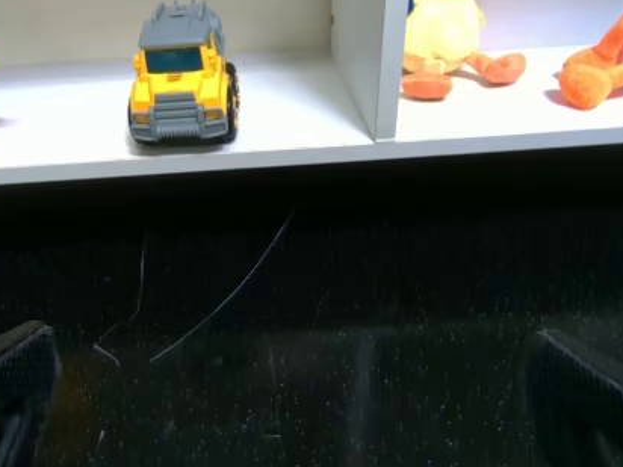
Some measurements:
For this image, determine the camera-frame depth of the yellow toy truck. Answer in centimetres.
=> 27 cm.
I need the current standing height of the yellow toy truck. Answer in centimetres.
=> I'd say 7 cm.
